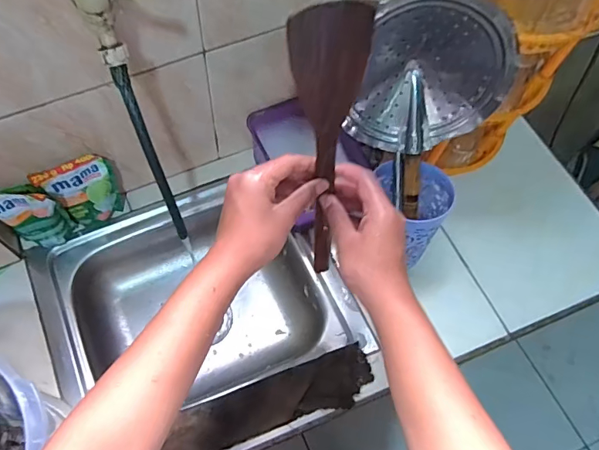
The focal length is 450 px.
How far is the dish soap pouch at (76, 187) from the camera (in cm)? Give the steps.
Opposite edges: (34, 187), (110, 161)
Physical size ≈ 13.5 cm
Size in the image = sqrt((110 - 34)^2 + (187 - 161)^2) = 80 px
Depth = focal length * physical size / size in the image = 450 * 13.5 / 80 = 75.9 cm
